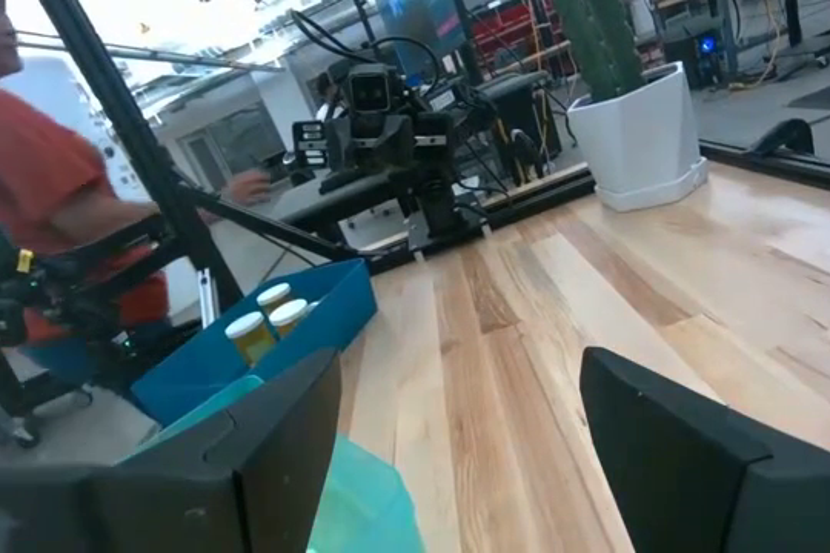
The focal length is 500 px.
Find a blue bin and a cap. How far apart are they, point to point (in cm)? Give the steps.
Blue bin: at (206, 366), depth ≈ 61.8 cm
Cap: at (246, 323), depth ≈ 57.8 cm
Offset in the image plane ≈ 8.6 cm
Depth offset = 61.8 − 57.8 = 4.0 cm
Total distance = √(offset in the image plane² + depth offset²) = √(8.6² + 4.0²) = 9.5 cm
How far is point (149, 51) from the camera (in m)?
4.449
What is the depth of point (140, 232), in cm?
78.6
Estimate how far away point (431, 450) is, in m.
0.369
